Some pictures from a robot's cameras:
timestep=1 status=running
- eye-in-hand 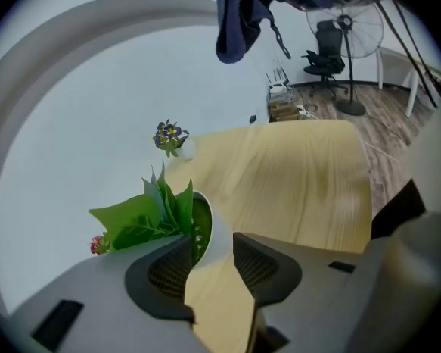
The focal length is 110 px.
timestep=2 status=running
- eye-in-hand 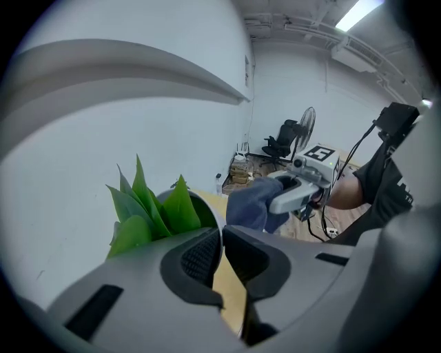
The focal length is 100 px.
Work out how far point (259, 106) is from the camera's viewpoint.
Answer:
206 cm
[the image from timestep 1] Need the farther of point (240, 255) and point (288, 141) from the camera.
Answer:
point (288, 141)
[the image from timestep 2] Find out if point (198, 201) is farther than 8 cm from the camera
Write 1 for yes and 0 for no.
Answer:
1
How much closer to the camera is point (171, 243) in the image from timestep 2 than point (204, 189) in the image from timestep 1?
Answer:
22 cm
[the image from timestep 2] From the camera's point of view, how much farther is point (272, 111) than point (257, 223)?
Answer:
183 cm
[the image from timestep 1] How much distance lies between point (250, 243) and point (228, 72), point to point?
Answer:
105 cm
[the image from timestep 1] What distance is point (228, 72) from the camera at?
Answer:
70 cm
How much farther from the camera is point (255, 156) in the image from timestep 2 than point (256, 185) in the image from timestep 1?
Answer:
237 cm
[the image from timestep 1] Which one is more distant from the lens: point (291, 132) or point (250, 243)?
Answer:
point (291, 132)
